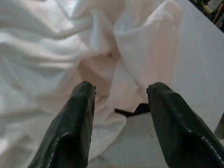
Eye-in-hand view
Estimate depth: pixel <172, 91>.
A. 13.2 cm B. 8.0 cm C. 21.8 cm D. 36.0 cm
B
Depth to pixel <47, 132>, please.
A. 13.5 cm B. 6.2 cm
B
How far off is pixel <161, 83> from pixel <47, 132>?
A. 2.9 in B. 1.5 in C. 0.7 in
A
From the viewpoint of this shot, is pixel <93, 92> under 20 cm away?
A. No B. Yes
B
